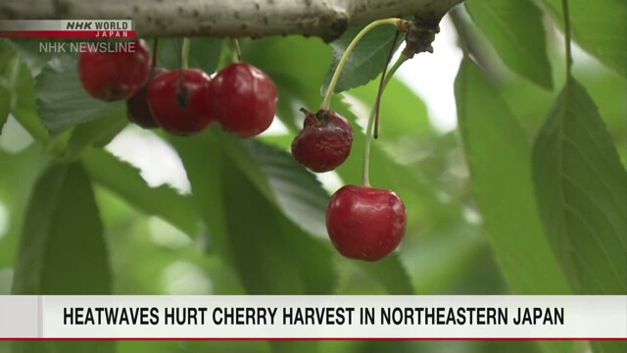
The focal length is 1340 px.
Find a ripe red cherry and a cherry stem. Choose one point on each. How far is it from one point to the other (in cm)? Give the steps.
Ripe red cherry: at (365, 222), depth: about 36.4 cm
Cherry stem: at (371, 124), depth: about 38.4 cm
Difference in the image plane: about 2.8 cm
Depth difference = 38.4 - 36.4 = 2.0 cm
Total distance = sqrt(difference in the image plane^2 + depth difference^2) = sqrt(2.8^2 + 2.0^2) = 3.4 cm
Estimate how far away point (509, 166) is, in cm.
46.1
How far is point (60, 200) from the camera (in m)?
0.436
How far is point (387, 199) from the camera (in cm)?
36.9
